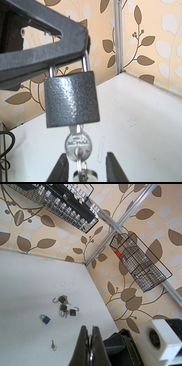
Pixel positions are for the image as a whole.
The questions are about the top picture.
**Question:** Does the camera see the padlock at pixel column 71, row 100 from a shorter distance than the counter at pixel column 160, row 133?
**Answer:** Yes.

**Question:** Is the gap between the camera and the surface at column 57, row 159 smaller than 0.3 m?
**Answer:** No.

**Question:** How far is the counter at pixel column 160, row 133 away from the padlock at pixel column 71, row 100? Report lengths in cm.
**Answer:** 49 cm.

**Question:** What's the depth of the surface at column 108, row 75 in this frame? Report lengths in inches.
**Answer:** 35 in.

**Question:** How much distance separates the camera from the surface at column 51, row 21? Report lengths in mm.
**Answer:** 76 mm.

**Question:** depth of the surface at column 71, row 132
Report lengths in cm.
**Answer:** 8 cm.

